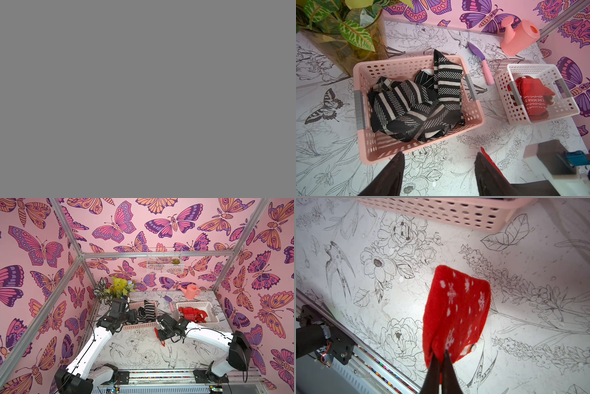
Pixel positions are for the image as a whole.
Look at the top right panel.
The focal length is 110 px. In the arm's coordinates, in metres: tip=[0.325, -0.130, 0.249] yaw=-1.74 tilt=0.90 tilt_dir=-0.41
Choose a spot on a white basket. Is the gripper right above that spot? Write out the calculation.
White basket: at (507, 95)
Where the gripper would land: (419, 150)
Gap right in the picture: about 0.322 m
Gap up in the picture: about 0.170 m
Picture right, in the arm's axes = (cos(yaw), sin(yaw)) = (cos(-1.74), sin(-1.74)) = (-0.168, -0.986)
Picture up, in the arm's axes = (-sin(yaw), cos(yaw)) = (0.986, -0.168)
Move = gap right * picture right + gap up * picture up = 0.322 * (-0.168, -0.986) + 0.170 * (0.986, -0.168) = (0.114, -0.346) m
Goal = tip + move = (0.325, -0.130) + (0.114, -0.346) = (0.439, -0.476) m
Length of the move = sqrt(0.114^2 + (-0.346)^2) = 0.364 m
Lined up (within 0.02 m)? 0.364 >= 0.02, so no
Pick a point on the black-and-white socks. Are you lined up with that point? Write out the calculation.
Black-and-white socks: at (407, 105)
Where the gripper would land: (419, 150)
Gap right in the picture: about -0.034 m
Gap up in the picture: about 0.097 m
Picture right, in the arm's axes = (cos(yaw), sin(yaw)) = (cos(-1.74), sin(-1.74)) = (-0.168, -0.986)
Picture up, in the arm's axes = (-sin(yaw), cos(yaw)) = (0.986, -0.168)
Move = gap right * picture right + gap up * picture up = -0.034 * (-0.168, -0.986) + 0.097 * (0.986, -0.168) = (0.101, 0.017) m
Goal = tip + move = (0.325, -0.130) + (0.101, 0.017) = (0.426, -0.113) m
Length of the move = sqrt(0.101^2 + 0.017^2) = 0.102 m
Lined up (within 0.02 m)? 0.102 >= 0.02, so no
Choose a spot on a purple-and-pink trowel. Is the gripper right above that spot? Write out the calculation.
Purple-and-pink trowel: at (484, 66)
Where the gripper would land: (419, 150)
Gap right in the picture: about 0.250 m
Gap up in the picture: about 0.288 m
Picture right, in the arm's axes = (cos(yaw), sin(yaw)) = (cos(-1.74), sin(-1.74)) = (-0.168, -0.986)
Picture up, in the arm's axes = (-sin(yaw), cos(yaw)) = (0.986, -0.168)
Move = gap right * picture right + gap up * picture up = 0.250 * (-0.168, -0.986) + 0.288 * (0.986, -0.168) = (0.242, -0.295) m
Goal = tip + move = (0.325, -0.130) + (0.242, -0.295) = (0.567, -0.425) m
Length of the move = sqrt(0.242^2 + (-0.295)^2) = 0.382 m
Lined up (within 0.02 m)? 0.382 >= 0.02, so no
